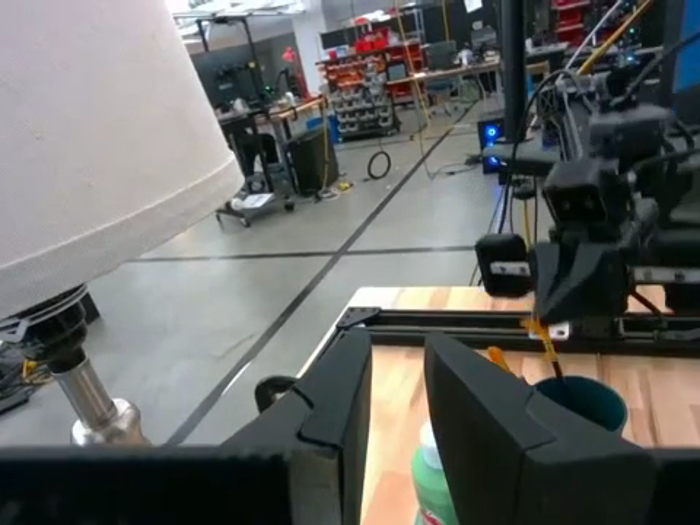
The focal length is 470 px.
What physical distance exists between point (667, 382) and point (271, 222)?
401.6 cm

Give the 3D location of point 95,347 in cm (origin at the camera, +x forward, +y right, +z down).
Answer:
(284.0, -153.6, 51.5)

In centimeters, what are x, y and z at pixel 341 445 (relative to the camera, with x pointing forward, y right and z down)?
(6.0, -0.1, 2.3)

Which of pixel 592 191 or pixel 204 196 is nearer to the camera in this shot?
pixel 204 196

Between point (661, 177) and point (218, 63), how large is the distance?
13.776 feet

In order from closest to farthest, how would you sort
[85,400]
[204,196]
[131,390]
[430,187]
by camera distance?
[204,196] < [85,400] < [131,390] < [430,187]

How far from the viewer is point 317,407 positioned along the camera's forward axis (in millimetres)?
69

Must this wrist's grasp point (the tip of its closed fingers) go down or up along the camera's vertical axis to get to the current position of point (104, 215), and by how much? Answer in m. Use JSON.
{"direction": "up", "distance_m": 0.036}

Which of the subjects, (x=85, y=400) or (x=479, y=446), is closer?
(x=479, y=446)

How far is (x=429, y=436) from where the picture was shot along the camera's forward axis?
33.2 centimetres

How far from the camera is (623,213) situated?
37.3 cm

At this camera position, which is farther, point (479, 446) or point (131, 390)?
point (131, 390)

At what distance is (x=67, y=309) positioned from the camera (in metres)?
0.25

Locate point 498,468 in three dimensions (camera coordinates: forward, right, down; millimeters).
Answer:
(65, 20, 29)

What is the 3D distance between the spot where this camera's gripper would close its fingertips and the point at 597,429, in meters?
0.05

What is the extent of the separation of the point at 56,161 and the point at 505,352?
2.025ft

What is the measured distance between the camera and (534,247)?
15.91 inches

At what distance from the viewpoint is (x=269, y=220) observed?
4442 mm

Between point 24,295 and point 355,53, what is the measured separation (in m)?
5.73

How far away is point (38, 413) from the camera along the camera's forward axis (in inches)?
91.05

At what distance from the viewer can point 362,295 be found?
34.83 inches

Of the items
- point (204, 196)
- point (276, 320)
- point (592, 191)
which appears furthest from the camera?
point (276, 320)

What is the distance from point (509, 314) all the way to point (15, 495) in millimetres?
732

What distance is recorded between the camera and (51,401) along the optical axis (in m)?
2.38

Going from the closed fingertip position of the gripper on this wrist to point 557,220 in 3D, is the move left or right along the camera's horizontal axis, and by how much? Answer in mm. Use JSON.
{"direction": "right", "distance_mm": 167}

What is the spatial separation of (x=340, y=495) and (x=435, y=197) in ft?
13.34

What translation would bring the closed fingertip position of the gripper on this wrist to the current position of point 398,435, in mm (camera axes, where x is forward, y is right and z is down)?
(450, 47, 186)
